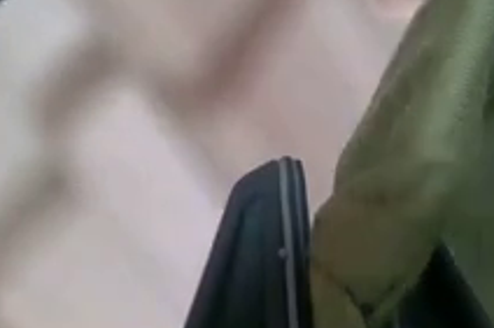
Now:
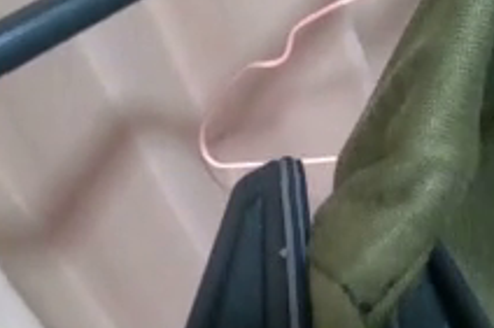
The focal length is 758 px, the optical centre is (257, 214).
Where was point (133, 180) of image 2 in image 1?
[306, 23]
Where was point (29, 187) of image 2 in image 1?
[194, 33]
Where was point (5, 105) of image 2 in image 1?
out of view
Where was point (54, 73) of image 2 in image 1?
out of view
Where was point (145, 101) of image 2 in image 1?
out of view
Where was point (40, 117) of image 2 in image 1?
out of view
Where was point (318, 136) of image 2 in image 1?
out of view
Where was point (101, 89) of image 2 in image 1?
out of view
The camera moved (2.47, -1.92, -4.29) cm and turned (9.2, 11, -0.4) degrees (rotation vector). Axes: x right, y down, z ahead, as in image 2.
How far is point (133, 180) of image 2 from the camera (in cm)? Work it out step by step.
Same point in image 1: (306, 23)
Lens distortion: small
Corrected for the turn = (306, 23) rotated by (-9.2, -11, 0.4) degrees = (161, 148)
Disparity in y = 148 - 180 = -32 px
Pixels from centre = 148 - 214 = -66 px
Depth = (focal length * move down - pixels from centre * move ahead) / disparity = (758 * (-1.92) - (-66) * (-4.29)) / (-32) = (-1455.36 - 283.14) / (-32) = -1738.5 / (-32) = 54.3 cm
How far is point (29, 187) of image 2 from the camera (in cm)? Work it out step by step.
Same point in image 1: (194, 33)
Lens distortion: small
Corrected for the turn = (194, 33) rotated by (-9.2, -11, 0.4) degrees = (47, 153)
Disparity in y = 153 - 187 = -34 px
Pixels from centre = 153 - 214 = -61 px
Depth = (focal length * move down - pixels from centre * move ahead) / disparity = (758 * (-1.92) - (-61) * (-4.29)) / (-34) = (-1455.36 - 261.69) / (-34) = -1717.05 / (-34) = 50.5 cm
